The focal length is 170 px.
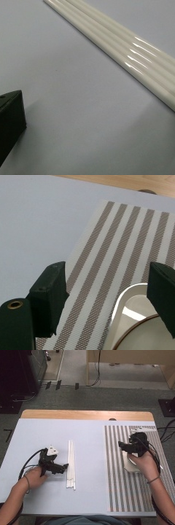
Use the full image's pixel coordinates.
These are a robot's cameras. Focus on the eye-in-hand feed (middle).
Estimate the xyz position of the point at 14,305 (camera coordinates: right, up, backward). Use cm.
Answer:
(-3.0, -1.7, -6.8)

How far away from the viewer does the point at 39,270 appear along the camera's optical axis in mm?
236

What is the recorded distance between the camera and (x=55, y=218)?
28.2 cm

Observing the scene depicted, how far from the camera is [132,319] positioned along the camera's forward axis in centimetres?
18.3

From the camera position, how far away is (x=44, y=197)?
0.315 metres

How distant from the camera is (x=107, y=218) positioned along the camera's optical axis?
0.266 meters

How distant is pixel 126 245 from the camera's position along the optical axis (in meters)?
0.236

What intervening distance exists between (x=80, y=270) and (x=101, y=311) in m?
0.062

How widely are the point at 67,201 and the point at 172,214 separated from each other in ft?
0.595

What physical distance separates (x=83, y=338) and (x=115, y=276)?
0.084 m

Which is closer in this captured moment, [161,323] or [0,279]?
[161,323]

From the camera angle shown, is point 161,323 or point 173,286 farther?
point 161,323

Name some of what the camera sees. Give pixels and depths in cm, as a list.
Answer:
- white dish (138,323): 12.0 cm

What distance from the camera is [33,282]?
22.8 centimetres

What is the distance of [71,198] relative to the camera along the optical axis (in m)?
0.303

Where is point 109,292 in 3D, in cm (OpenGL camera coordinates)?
(2.8, -3.8, -20.5)

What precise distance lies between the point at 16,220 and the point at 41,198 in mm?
65

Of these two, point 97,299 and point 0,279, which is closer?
point 97,299
